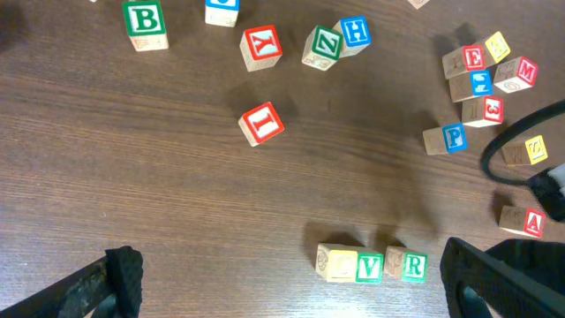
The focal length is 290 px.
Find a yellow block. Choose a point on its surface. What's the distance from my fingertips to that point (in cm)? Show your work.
Where the fingertips would meet: pixel (279, 261), depth ≈ 9.5 cm
Yellow block: pixel (497, 45), depth ≈ 35.3 cm
Forward = object depth - fingertip depth = 35.3 - 9.5 = 25.8 cm
Right of the fingertips ≈ 26.8 cm
Down from the fingertips ≈ -17.6 cm
Total distance = √(forward² + right² + down²) = √(25.8² + 26.8² + (-17.6)²) = 41.2 cm
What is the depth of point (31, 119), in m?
0.240
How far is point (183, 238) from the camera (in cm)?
26.8
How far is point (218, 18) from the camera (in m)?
0.275
